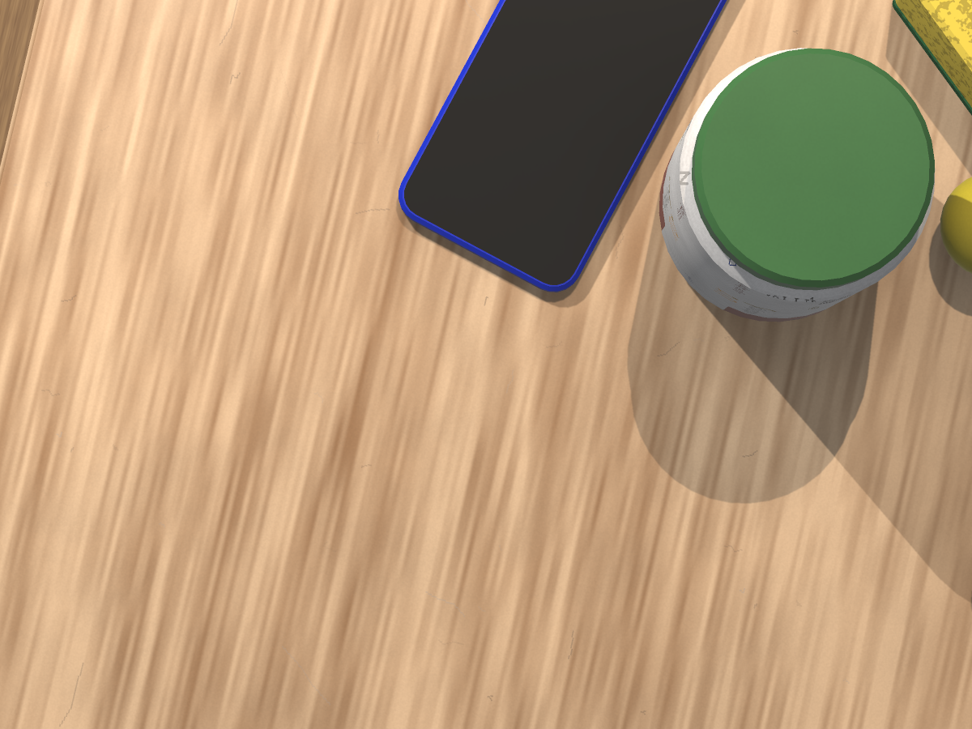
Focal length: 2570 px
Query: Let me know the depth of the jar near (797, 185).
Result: 31.1 inches
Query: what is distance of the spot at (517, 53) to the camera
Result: 35.6 inches
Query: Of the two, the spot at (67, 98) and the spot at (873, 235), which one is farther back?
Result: the spot at (67, 98)
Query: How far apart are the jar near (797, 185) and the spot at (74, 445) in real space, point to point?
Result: 11.0 inches
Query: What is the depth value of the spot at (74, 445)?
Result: 35.6 inches
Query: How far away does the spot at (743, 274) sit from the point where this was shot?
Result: 31.7 inches
